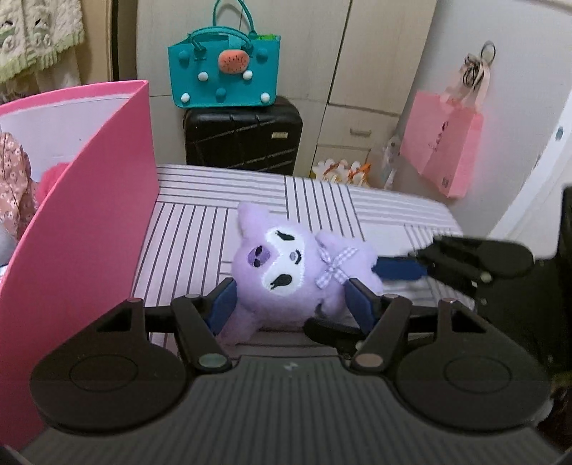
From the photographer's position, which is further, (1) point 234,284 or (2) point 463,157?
(2) point 463,157

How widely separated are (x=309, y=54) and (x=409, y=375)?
930 millimetres

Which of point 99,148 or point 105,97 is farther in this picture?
point 105,97

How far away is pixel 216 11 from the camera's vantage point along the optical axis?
0.605m

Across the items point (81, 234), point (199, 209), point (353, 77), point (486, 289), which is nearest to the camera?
point (81, 234)

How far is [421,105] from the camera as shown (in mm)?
744

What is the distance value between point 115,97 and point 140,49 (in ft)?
2.412

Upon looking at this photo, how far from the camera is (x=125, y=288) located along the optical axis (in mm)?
146

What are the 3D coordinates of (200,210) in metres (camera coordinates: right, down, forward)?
(-0.077, -0.009, 0.225)

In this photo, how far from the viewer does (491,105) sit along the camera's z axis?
1.738ft

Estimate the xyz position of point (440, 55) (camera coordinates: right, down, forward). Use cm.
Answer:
(55.7, -60.3, 71.7)

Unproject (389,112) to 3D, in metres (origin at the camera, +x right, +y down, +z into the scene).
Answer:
(0.412, -0.443, 0.975)

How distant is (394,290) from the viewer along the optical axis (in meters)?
0.200

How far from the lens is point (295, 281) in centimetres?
14.8

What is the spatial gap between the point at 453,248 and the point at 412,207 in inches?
5.41

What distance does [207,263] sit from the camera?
189mm

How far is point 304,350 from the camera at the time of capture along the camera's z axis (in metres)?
0.155

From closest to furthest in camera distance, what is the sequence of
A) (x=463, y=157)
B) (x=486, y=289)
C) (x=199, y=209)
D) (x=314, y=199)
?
(x=486, y=289)
(x=199, y=209)
(x=314, y=199)
(x=463, y=157)

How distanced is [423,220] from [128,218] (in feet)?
0.940

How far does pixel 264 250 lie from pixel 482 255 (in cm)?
14.2

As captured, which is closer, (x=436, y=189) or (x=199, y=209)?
(x=199, y=209)

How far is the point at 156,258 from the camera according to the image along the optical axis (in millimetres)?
182

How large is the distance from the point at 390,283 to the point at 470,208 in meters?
0.629
